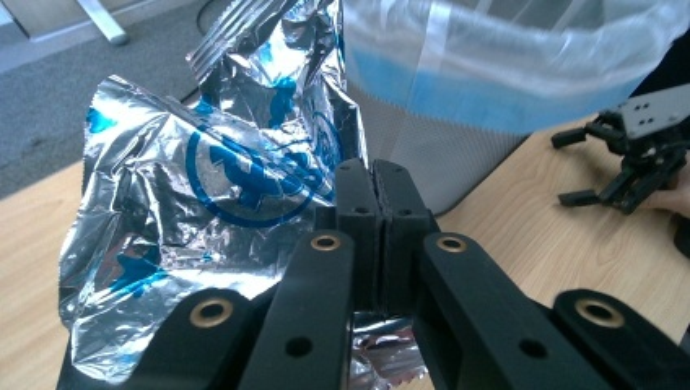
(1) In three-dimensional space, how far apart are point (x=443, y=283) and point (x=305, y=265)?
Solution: 2.7 cm
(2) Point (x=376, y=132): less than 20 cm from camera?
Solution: No
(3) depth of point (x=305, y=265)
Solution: 7.1 cm
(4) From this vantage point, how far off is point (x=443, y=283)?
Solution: 6.7 cm
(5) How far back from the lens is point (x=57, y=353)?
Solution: 32.1 cm
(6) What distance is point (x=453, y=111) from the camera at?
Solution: 20.1 cm
